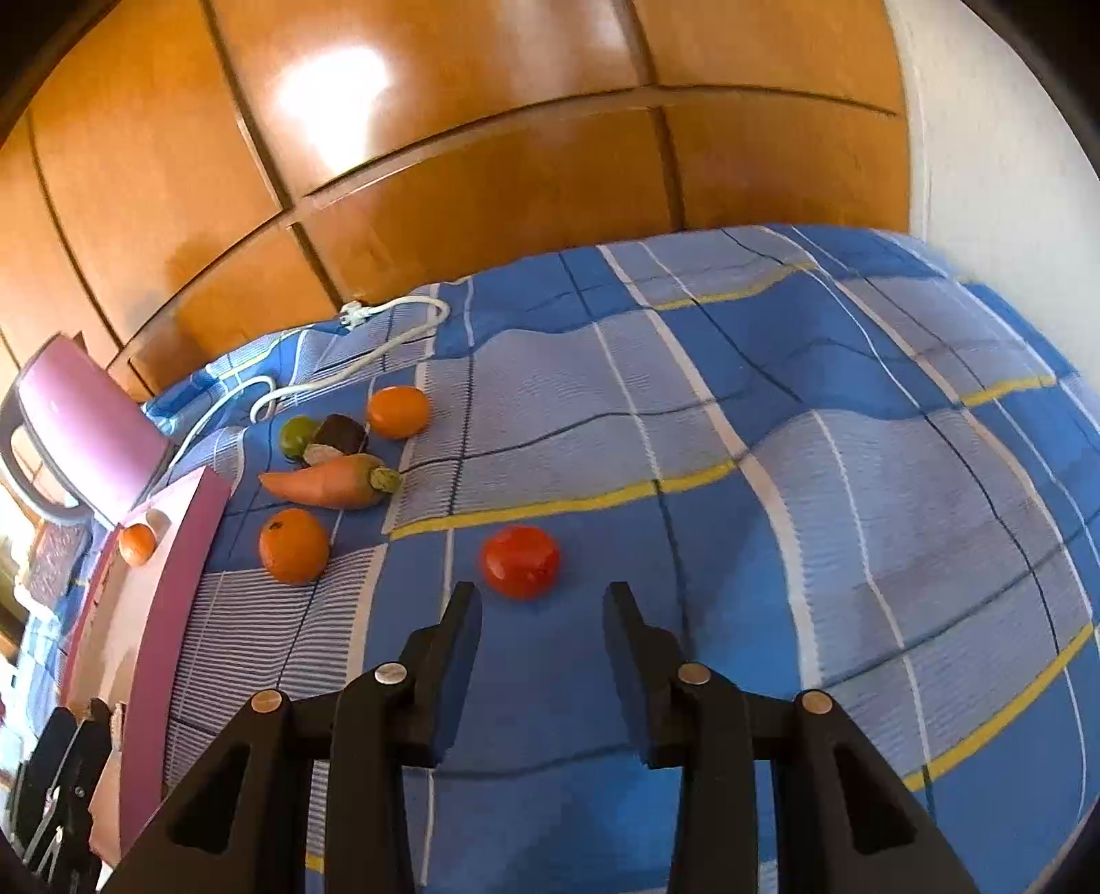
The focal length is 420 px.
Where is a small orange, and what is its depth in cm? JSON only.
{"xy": [292, 538], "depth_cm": 18.0}
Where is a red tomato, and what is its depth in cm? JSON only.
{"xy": [521, 557], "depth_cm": 15.1}
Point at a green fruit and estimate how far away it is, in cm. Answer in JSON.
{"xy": [300, 430], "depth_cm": 25.7}
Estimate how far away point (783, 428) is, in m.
0.159
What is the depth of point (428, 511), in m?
0.205
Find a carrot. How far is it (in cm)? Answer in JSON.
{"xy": [345, 482], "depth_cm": 20.6}
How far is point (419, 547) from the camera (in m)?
0.190
